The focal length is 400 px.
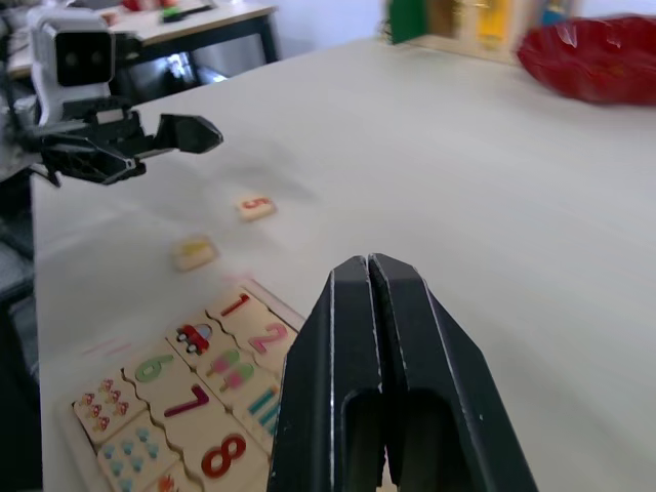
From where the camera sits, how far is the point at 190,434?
0.625ft

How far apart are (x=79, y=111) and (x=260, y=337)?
22.4 cm

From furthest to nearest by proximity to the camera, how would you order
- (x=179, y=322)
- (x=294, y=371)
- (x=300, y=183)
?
(x=300, y=183)
(x=179, y=322)
(x=294, y=371)

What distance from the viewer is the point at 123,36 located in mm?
313

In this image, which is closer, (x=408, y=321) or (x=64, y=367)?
(x=408, y=321)

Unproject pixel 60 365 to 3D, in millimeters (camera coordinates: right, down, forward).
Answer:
(-163, 75, 241)

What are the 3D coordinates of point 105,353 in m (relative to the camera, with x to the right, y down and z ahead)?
(-0.137, 0.068, 0.242)

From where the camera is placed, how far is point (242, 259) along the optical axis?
0.29m

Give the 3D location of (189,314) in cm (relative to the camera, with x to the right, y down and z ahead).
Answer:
(-9.0, 4.6, 25.9)

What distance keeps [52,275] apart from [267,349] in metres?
0.21

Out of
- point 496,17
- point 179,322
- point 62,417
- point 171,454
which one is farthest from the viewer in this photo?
point 496,17

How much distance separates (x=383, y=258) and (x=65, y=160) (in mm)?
286

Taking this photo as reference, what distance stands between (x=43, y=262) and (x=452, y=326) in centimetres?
36.6

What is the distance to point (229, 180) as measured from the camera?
0.39 meters

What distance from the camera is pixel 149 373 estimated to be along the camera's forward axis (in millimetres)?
223

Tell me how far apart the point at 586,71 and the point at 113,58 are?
16.93 inches

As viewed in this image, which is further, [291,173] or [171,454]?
[291,173]

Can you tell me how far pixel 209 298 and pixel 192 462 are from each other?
4.29 inches

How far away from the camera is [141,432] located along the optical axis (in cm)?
19.5

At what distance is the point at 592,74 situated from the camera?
383mm

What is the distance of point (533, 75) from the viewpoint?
0.46 metres

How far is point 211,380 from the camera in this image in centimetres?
21.2

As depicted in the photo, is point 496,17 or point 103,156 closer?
point 103,156
